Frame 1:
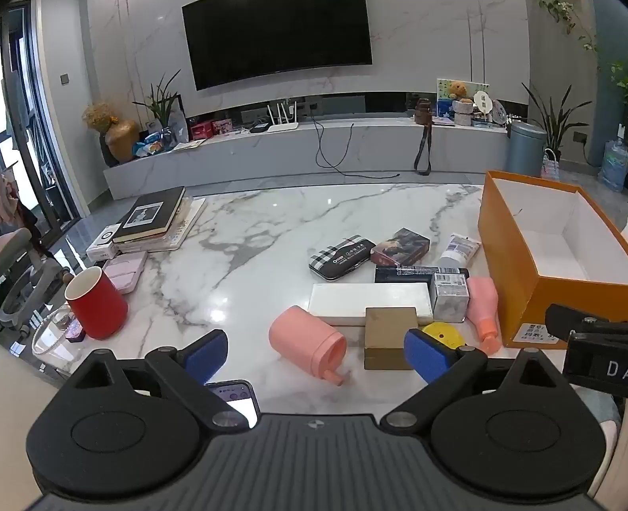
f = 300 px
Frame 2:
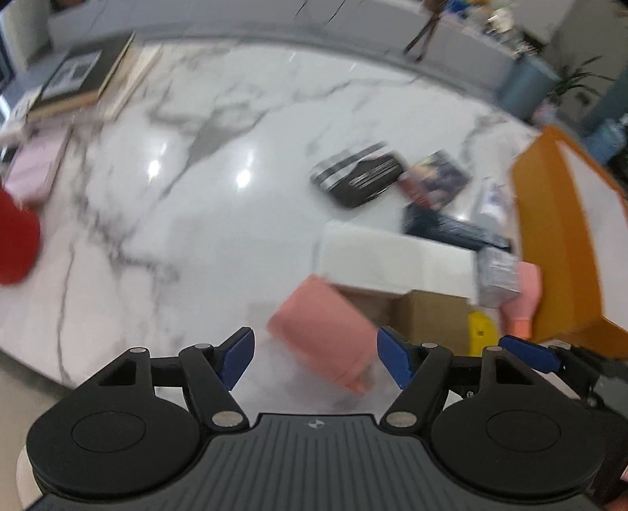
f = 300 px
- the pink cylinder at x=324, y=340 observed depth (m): 0.192
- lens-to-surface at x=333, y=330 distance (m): 0.194
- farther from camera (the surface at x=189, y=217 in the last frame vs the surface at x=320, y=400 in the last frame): surface at x=189, y=217 in the last frame
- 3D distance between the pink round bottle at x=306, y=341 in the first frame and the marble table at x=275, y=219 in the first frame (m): 0.365
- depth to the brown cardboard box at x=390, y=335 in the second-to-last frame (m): 0.293
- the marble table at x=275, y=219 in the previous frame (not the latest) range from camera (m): 0.615
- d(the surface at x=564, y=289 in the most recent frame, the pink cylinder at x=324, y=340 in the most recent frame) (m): 0.259
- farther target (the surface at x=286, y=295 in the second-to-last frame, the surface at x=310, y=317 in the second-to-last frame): surface at x=286, y=295 in the second-to-last frame
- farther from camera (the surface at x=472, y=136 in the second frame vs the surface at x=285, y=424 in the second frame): surface at x=472, y=136 in the second frame
